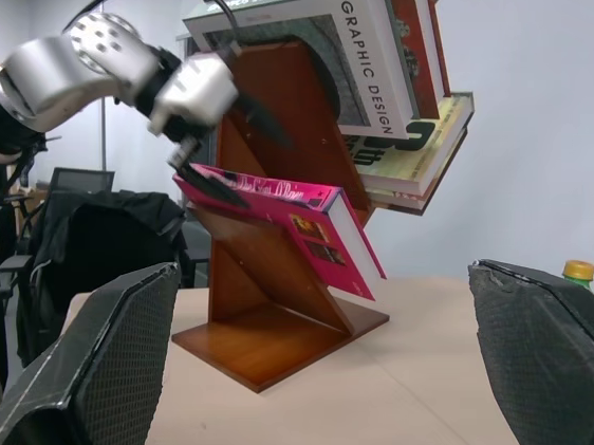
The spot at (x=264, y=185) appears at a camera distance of 41.9 cm.
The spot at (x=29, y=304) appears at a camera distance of 101.9 cm.
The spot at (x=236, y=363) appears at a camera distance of 47.3 cm.
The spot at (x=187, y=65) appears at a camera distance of 35.7 cm.
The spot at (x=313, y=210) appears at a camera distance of 38.6 cm.
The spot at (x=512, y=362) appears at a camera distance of 8.1 cm.
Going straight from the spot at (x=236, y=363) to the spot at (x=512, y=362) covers 43.0 cm.
